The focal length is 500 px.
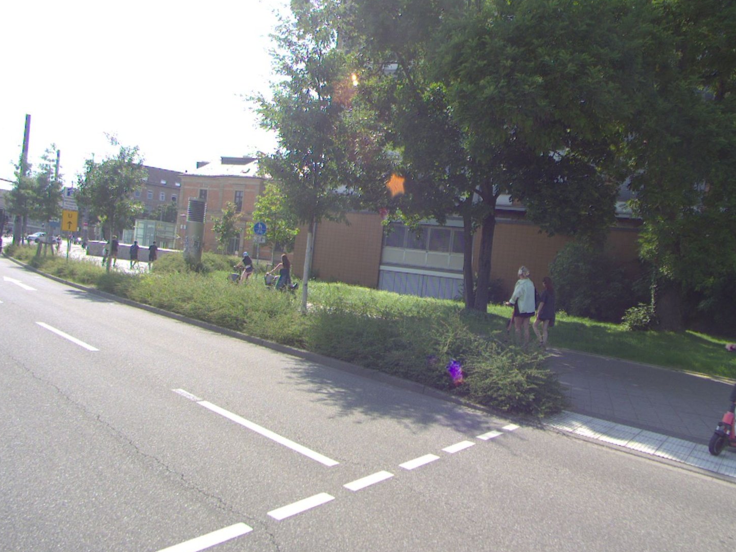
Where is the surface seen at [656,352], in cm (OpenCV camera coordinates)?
(724, 185, 1209)

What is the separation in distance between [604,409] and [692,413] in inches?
55.7

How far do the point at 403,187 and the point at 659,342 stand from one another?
29.0 ft

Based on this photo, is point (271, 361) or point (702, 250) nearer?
point (271, 361)

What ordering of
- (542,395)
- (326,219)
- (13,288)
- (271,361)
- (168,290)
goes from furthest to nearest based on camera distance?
(13,288)
(168,290)
(326,219)
(271,361)
(542,395)

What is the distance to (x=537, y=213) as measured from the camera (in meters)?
11.8

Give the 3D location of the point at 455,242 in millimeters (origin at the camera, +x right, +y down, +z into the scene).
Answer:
(5656, -2077, 32144)

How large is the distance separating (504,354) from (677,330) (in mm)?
11960

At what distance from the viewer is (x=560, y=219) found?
12.0 meters

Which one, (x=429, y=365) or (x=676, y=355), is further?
(x=676, y=355)

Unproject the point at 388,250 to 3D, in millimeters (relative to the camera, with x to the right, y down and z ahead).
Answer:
(1312, -1477, 31101)

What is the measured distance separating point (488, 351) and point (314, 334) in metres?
3.55

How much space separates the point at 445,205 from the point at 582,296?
31.6 ft

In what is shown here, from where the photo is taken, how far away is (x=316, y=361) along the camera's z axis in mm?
8853

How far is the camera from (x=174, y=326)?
11.4 metres

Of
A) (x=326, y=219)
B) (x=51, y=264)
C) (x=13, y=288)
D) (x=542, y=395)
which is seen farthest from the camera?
(x=51, y=264)

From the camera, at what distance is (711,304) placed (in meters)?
18.2

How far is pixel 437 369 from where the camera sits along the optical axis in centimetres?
713

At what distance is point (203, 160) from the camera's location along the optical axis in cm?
7034

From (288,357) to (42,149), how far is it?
25157 mm

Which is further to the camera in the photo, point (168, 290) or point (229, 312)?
point (168, 290)

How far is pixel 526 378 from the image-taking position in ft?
21.6

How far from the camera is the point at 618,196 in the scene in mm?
11389
